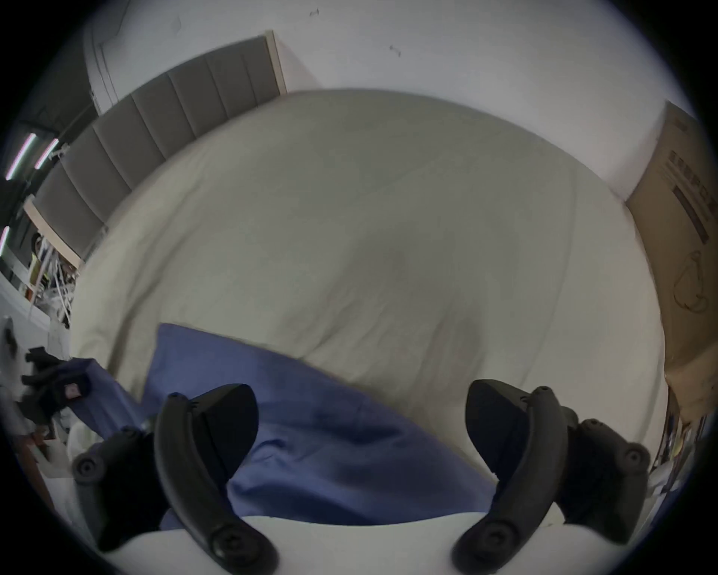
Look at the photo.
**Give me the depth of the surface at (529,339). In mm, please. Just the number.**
130

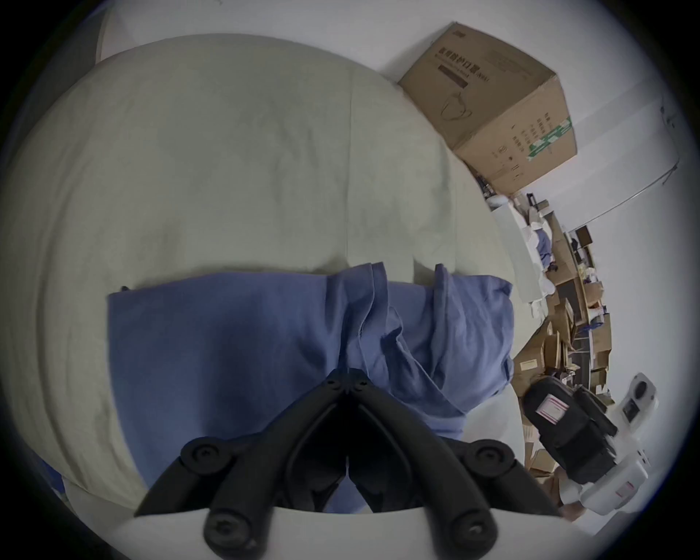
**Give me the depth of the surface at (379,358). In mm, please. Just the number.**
142

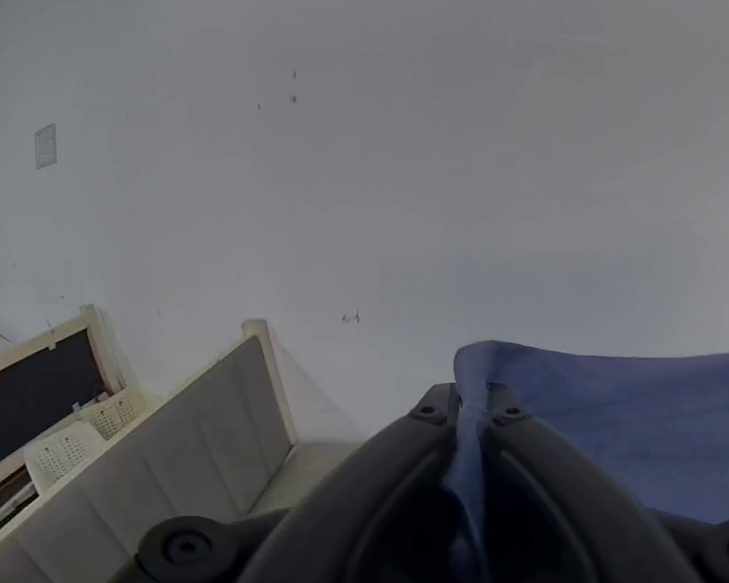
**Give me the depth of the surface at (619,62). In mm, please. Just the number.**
612

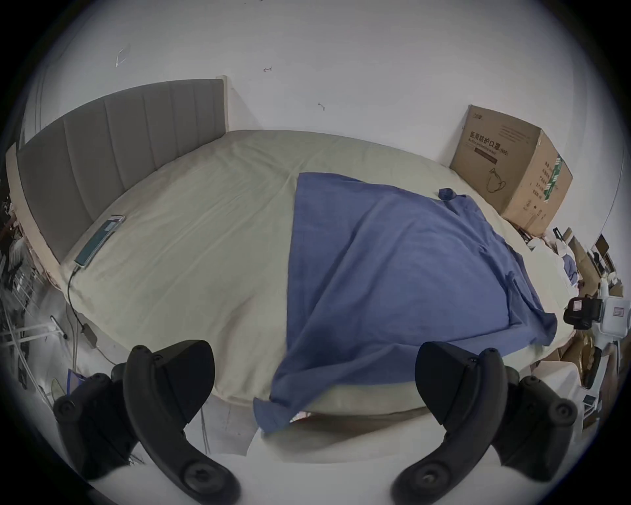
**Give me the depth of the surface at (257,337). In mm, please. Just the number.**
176

